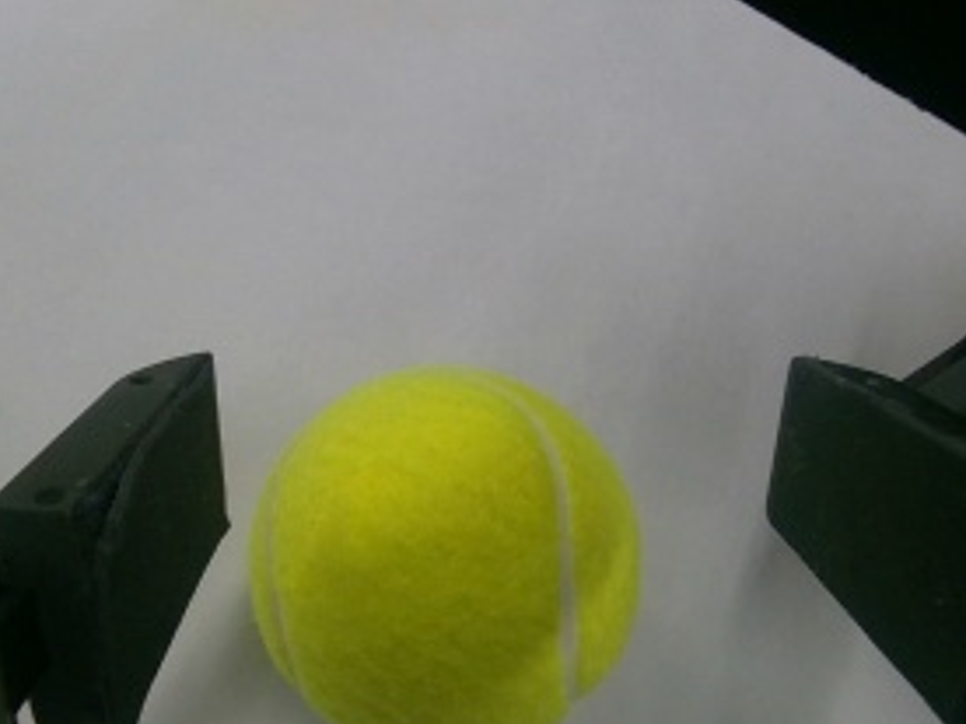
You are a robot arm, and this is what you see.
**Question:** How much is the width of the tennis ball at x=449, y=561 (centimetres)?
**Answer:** Approximately 6.2 cm.

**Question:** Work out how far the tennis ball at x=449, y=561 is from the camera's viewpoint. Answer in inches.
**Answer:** Roughly 4.1 in from the viewpoint.

